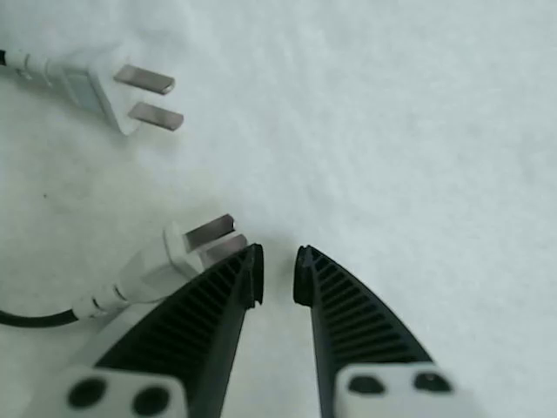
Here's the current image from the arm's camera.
**Depth to the point at column 71, row 157, please. No need to be exact. Answer in a sentence.**
That's 14 centimetres.

**How far is the point at column 268, row 333 from the point at column 92, row 174? No need to be exact. Answer in a sentence.**
My estimate is 9 centimetres.

**I want to know how far the point at column 428, row 218 is from the camera. No need to be exact. Answer in a sentence.**
It's 15 centimetres away.

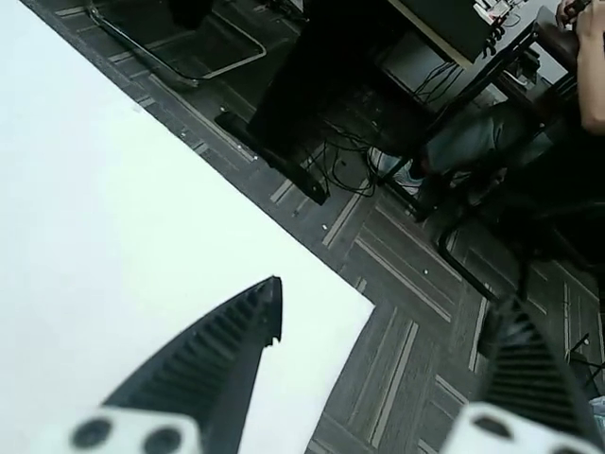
**Depth to the point at column 539, row 96, please. No need to be exact. Answer in a sentence.**
That's 128 centimetres.

**How far is the point at column 366, row 434 from the point at column 451, row 245? No need to be exact. Answer in a sentence.**
My estimate is 85 centimetres.

**I want to know how far the point at column 439, row 341 is from the camera. No need to be exact. Answer in a sentence.**
It's 139 centimetres away.

